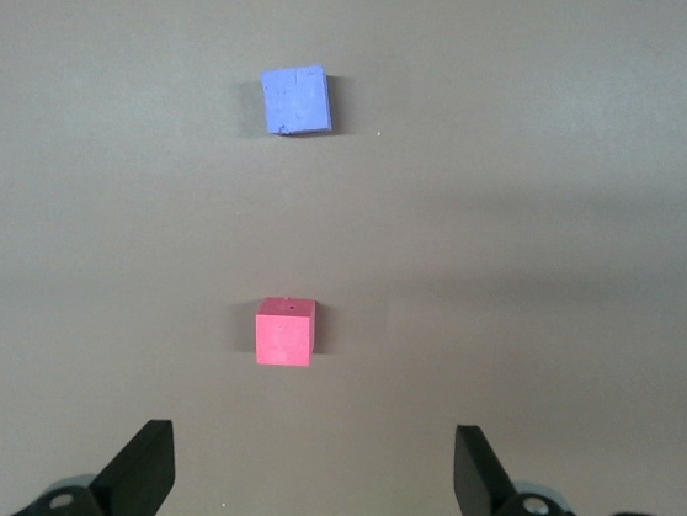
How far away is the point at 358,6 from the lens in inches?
19.73

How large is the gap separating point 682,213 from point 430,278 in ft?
0.964

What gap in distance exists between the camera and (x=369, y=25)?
1.657 ft

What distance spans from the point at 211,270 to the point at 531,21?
0.445m

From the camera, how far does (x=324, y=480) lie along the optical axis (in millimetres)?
631

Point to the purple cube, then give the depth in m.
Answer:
(296, 101), 0.470 m

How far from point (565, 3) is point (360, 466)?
59.2cm

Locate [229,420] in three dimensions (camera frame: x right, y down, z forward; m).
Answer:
(-0.149, 0.212, 0.616)

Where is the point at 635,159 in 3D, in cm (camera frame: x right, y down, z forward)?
(32.4, -10.9, 52.6)

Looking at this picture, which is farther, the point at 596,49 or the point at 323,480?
the point at 323,480

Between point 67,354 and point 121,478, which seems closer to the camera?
point 121,478

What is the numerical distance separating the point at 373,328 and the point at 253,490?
0.944 ft

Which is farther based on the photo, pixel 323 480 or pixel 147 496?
pixel 323 480

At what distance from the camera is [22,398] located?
61.7cm

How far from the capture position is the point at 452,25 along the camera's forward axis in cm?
50.2

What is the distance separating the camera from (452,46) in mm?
507

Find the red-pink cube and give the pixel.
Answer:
(283, 331)

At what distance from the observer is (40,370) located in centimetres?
60.8

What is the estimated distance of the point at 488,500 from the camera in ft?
0.377
